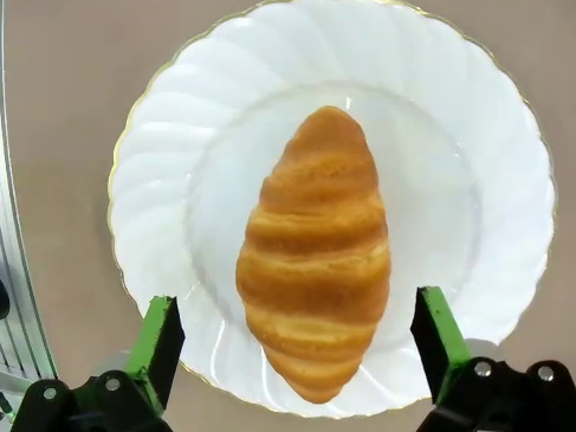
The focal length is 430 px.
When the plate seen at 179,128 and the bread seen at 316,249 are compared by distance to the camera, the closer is the bread.
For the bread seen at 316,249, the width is 6.3 centimetres.
